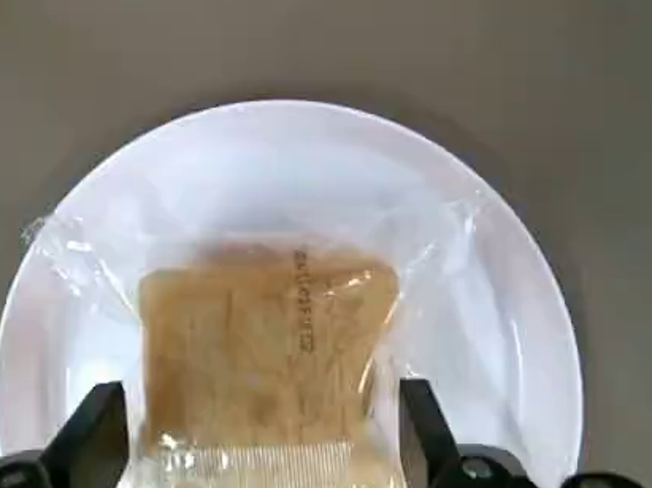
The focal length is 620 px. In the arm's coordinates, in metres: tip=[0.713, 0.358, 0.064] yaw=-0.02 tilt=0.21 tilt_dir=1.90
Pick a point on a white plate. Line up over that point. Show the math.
White plate: at (525, 407)
Where the gripper would land: (272, 384)
Error right in the image ≈ 0.075 m
Error up in the image ≈ -0.013 m
Image right, in the arm's axes = (cos(yaw), sin(yaw)) = (cos(-0.02), sin(-0.02)) = (1.000, -0.020)
Image up, in the arm's axes = (-sin(yaw), cos(yaw)) = (0.020, 1.000)
Move = error right * image right + error up * image up = 0.075 * (1.000, -0.020) + (-0.013) * (0.020, 1.000) = (0.075, -0.014) m
New position = tip + move = (0.713, 0.358) + (0.075, -0.014) = (0.788, 0.344) m
Length of the move = sqrt(0.075^2 + (-0.014)^2) = 0.076 m
Lined up before the move (within 0.02 m)? 0.076 >= 0.02, so no
